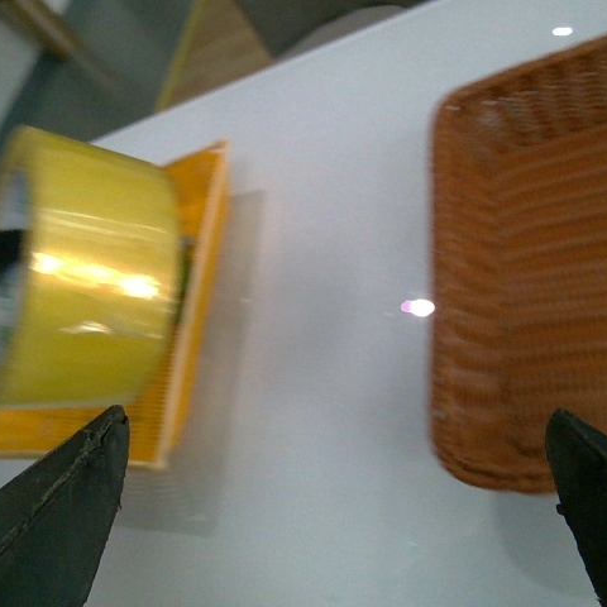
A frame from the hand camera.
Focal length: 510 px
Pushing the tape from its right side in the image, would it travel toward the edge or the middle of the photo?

the edge

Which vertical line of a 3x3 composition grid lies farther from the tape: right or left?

right

